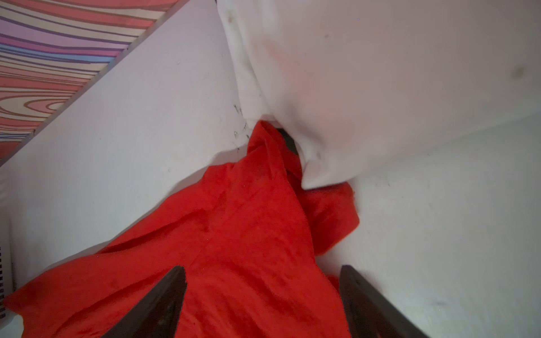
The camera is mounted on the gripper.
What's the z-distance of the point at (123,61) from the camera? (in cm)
approximately 28 centimetres

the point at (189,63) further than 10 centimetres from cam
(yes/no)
yes

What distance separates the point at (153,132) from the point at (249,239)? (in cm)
approximately 19 centimetres

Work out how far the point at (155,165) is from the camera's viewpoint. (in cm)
approximately 25 centimetres

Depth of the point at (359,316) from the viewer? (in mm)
approximately 80 millimetres

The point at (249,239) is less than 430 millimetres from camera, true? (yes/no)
yes

